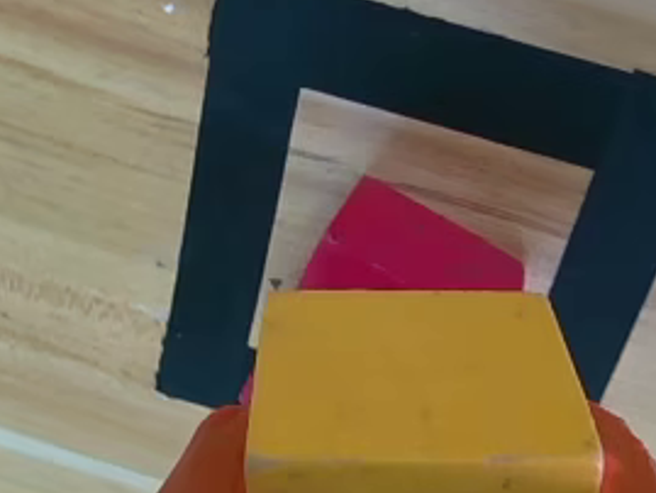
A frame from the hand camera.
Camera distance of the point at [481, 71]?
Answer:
Approx. 0.193m.
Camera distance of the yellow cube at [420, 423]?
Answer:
Approx. 0.116m.
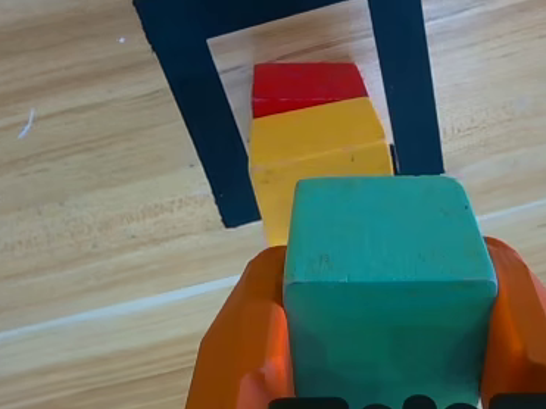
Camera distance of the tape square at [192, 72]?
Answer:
Approx. 0.232m.
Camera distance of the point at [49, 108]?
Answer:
Approx. 0.240m.
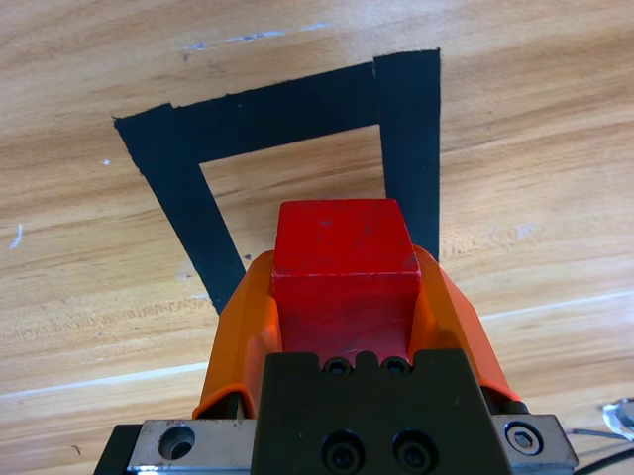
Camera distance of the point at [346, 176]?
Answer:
Approx. 0.139m.
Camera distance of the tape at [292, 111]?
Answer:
Approx. 0.124m.
